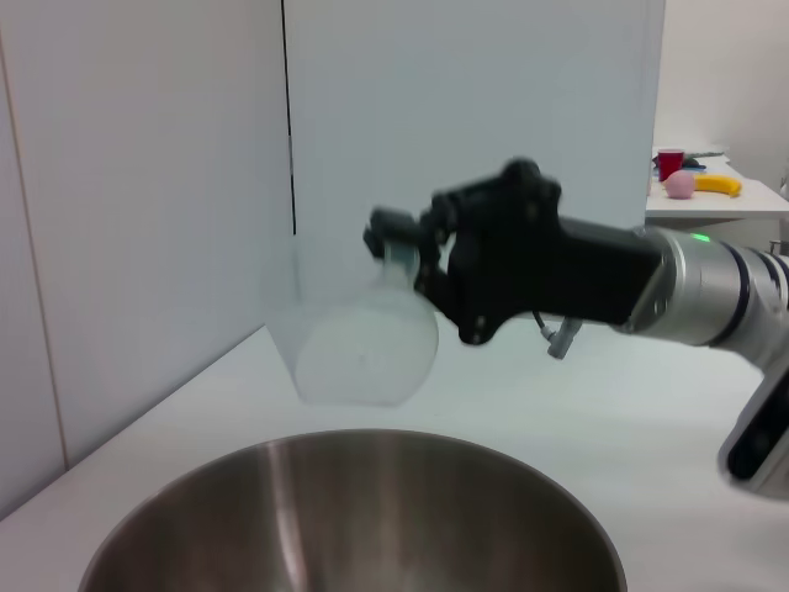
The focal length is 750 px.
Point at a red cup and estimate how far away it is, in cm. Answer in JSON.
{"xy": [668, 164], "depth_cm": 189.3}
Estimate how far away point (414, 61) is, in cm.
80.3
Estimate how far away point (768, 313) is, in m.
0.367
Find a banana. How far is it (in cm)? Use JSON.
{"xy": [718, 184], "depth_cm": 174.9}
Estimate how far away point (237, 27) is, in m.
0.735
